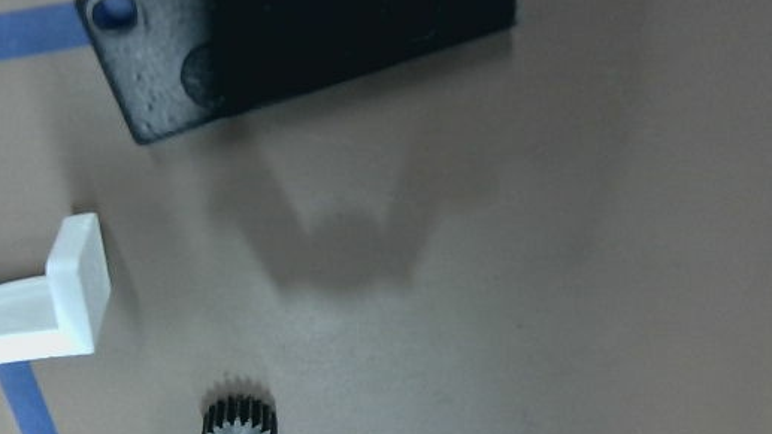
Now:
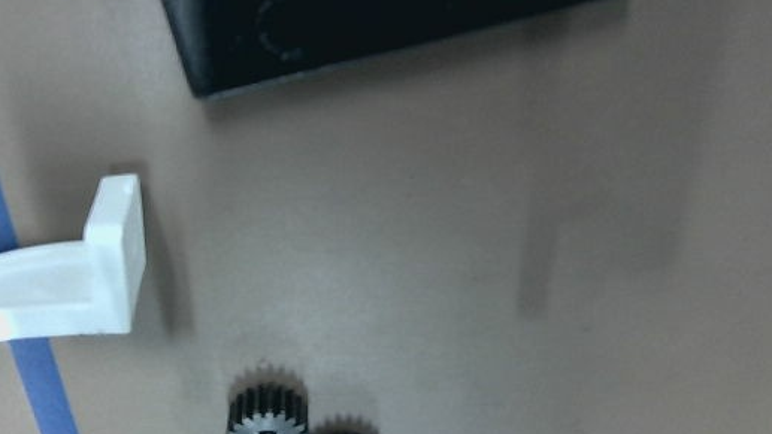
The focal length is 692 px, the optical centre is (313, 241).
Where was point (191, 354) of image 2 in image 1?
[160, 371]
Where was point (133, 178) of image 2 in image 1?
[91, 216]
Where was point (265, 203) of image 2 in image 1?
[212, 231]
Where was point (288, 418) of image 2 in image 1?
[255, 425]
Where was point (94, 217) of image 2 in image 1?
[55, 253]
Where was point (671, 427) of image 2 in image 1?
[608, 413]
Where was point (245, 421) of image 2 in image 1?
[216, 429]
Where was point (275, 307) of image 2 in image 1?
[231, 324]
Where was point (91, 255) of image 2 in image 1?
[55, 287]
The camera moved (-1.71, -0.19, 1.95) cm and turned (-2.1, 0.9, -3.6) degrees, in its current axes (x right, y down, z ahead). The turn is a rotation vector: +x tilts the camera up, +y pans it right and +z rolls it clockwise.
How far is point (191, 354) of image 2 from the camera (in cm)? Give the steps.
Match in image 1: (160, 371)
Lens distortion: small
Without the rotation = (160, 371) rotated by (2.1, -0.9, 3.6) degrees = (142, 335)
Disparity in x = 142 - 191 = -49 px
Pixels from centre = 142 - 313 = -171 px
Depth = (focal length × move right - pixels from centre × move ahead) / disparity = (692 × (-1.71) - (-171) × 1.95) / (-49) = (-1183.32 - (-333.45)) / (-49) = -849.87 / (-49) = 17.3 cm
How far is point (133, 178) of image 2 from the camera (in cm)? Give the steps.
Match in image 1: (91, 216)
Lens distortion: small
Without the rotation = (91, 216) rotated by (2.1, -0.9, 3.6) degrees = (81, 176)
Disparity in x = 81 - 133 = -52 px
Pixels from centre = 81 - 313 = -232 px
Depth = (focal length × move right - pixels from centre × move ahead) / disparity = (692 × (-1.71) - (-232) × 1.95) / (-52) = (-1183.32 - (-452.4)) / (-52) = -730.92 / (-52) = 14.1 cm
